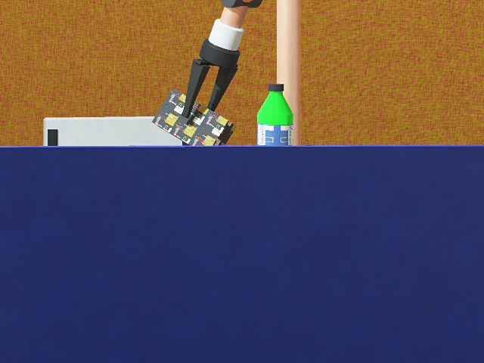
Quick one: depth of the box @ <194, 125>? -> 13.2 ft
Give me the direct distance from the box @ <194, 125> to the point at <292, 97>. -> 1.1 ft
Which is at less depth: the point at <183, 35> or the point at <289, 15>? -> The point at <289, 15>
Compute the norm of the vector from the point at <183, 35> to the point at <54, 132>. -> 8.3 ft
Roughly how much farther back than the point at <194, 80> is the point at <54, 132>? -> 3.6 ft
